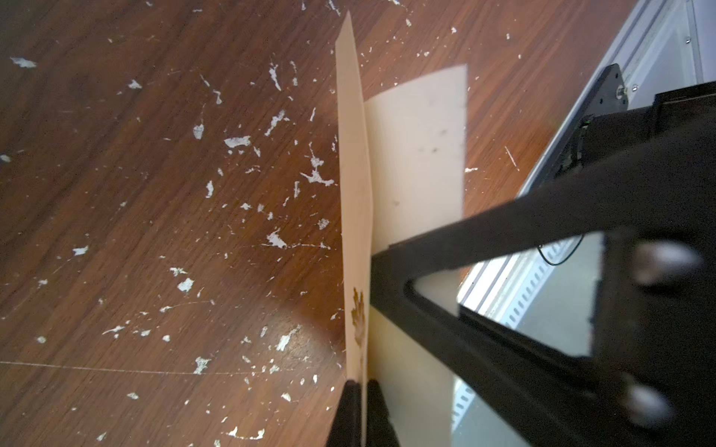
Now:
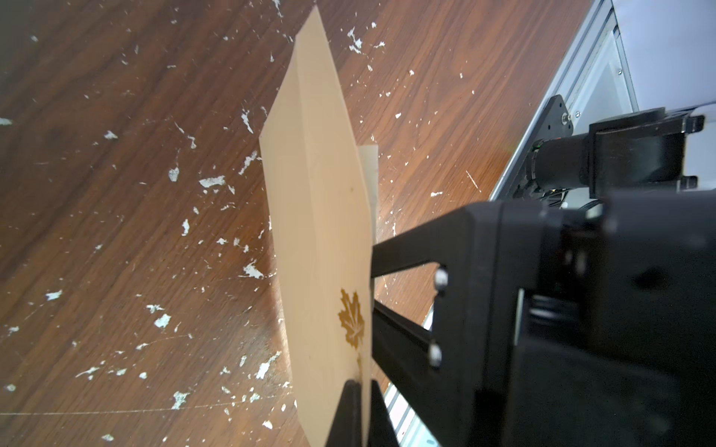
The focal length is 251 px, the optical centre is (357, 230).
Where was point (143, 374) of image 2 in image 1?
[167, 337]
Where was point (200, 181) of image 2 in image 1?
[225, 140]
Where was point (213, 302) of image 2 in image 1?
[236, 269]
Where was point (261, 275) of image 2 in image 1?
[284, 245]
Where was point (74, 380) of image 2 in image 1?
[101, 337]
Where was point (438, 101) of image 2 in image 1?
[480, 66]
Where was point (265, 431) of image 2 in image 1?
[283, 403]
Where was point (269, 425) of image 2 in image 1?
[287, 397]
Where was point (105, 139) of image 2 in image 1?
[129, 88]
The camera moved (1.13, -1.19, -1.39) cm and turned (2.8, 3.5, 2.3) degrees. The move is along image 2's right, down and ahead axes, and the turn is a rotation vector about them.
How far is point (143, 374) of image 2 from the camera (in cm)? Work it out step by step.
In image 1: (167, 337)
Lens distortion: small, but non-square pixels can throw off triangulation
Depth by eye ≈ 17.7 cm
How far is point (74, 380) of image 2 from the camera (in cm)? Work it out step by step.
In image 1: (101, 337)
Lens distortion: small, but non-square pixels can throw off triangulation
Depth by eye ≈ 16.0 cm
